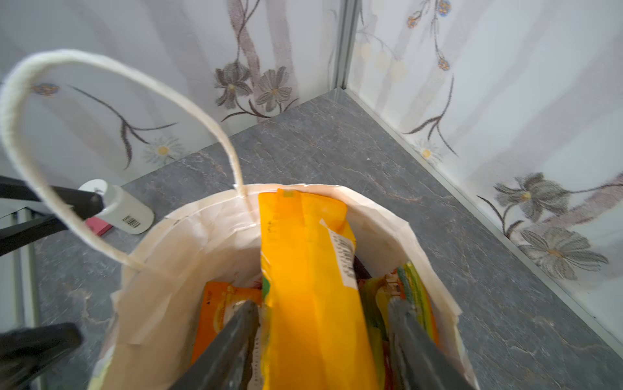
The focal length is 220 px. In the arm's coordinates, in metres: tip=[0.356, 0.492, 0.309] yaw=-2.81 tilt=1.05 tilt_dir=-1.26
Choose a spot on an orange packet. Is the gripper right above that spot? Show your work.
Orange packet: pixel (221, 295)
Where the gripper would land: (316, 314)
Gap right in the picture ≈ -0.085 m
Gap up in the picture ≈ 0.025 m
Picture right, in the arm's axes = (cos(yaw), sin(yaw)) = (cos(-2.81), sin(-2.81)) = (-0.946, -0.326)
Picture up, in the arm's axes = (-sin(yaw), cos(yaw)) = (0.326, -0.946)
Move = gap right × picture right + gap up × picture up = -0.085 × (-0.946, -0.326) + 0.025 × (0.326, -0.946) = (0.089, 0.004) m
Goal = tip + move = (0.356, 0.492) + (0.089, 0.004) = (0.445, 0.496) m
Length of the move = √(0.089² + 0.004²) = 0.089 m
Lined up (within 0.02 m)? 0.089 ≥ 0.02, so no
